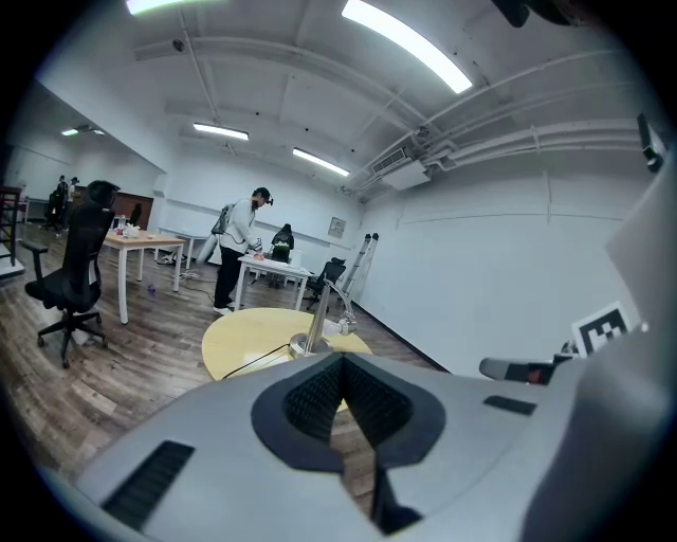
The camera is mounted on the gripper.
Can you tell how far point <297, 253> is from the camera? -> ~2.14 meters.
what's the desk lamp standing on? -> the round yellow table
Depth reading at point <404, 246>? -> ~2.97 meters.
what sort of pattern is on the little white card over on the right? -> black and white squares
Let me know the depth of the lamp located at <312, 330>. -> ~0.49 meters.
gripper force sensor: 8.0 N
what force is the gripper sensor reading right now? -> the gripper force sensor reads 8.0 N.
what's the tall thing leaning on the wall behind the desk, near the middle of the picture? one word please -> ladder
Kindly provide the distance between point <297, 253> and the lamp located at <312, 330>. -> ~1.78 meters.
